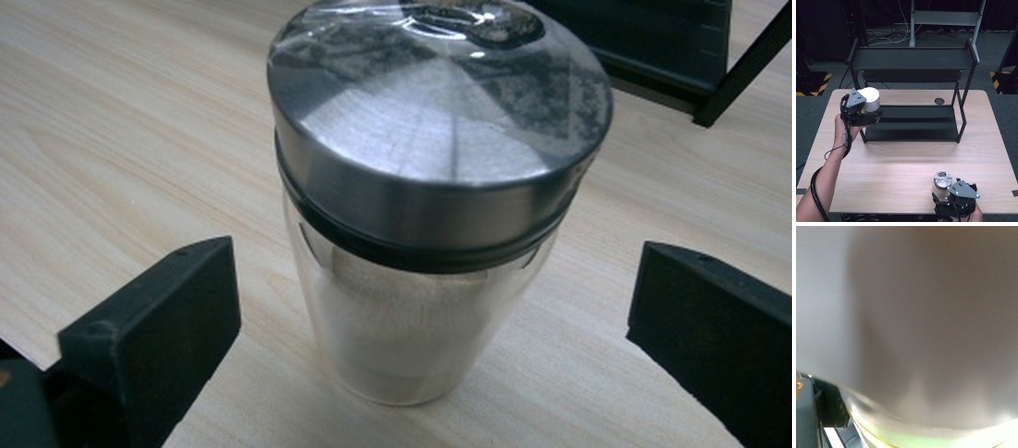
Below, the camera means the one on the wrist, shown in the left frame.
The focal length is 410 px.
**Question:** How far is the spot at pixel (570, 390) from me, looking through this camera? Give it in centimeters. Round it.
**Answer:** 14 cm

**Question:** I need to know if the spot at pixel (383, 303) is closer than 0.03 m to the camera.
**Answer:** No

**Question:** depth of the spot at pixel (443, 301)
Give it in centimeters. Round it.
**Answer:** 8 cm

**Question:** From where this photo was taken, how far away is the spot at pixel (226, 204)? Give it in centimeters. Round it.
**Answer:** 18 cm

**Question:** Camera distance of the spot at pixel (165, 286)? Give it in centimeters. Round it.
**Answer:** 7 cm

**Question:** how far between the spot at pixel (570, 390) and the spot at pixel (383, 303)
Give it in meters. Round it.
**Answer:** 0.10 m

